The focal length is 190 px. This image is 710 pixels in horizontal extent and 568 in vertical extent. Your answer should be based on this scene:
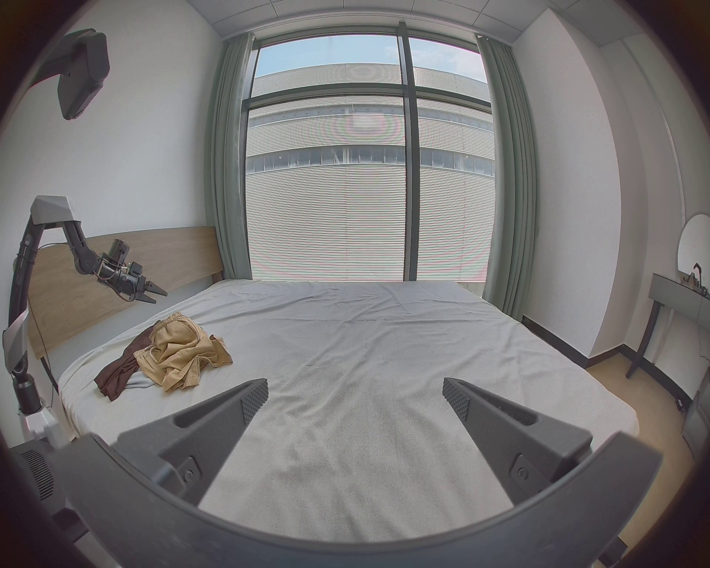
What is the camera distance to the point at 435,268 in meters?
1.496

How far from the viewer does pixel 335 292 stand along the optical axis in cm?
119.8

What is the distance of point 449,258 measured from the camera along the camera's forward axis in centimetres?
147.2

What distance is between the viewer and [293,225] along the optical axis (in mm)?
1521

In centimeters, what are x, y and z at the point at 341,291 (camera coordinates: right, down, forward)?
(-8.6, 4.4, 123.0)

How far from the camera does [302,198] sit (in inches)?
57.82

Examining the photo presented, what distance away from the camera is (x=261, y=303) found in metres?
1.014

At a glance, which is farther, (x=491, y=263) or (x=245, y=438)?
(x=491, y=263)

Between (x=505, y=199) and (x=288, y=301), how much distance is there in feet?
5.750

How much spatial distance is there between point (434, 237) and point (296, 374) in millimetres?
1383

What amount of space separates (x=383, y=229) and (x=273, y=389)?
4.566ft

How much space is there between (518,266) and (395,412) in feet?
5.362

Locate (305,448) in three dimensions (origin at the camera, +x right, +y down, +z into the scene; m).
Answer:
(-0.095, 0.316, 0.293)

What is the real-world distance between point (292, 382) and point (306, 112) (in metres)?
1.930

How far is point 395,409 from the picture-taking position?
378mm

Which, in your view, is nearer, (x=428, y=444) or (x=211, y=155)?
(x=428, y=444)

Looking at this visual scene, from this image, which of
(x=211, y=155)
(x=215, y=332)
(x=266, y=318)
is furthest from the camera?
(x=211, y=155)

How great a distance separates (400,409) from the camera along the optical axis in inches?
14.85

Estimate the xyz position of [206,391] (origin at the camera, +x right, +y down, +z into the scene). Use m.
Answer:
(-0.403, 0.291, 0.397)

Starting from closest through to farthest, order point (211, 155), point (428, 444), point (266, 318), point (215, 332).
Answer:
1. point (428, 444)
2. point (215, 332)
3. point (266, 318)
4. point (211, 155)

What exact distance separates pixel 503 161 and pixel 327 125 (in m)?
1.475

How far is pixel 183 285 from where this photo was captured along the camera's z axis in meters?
1.050
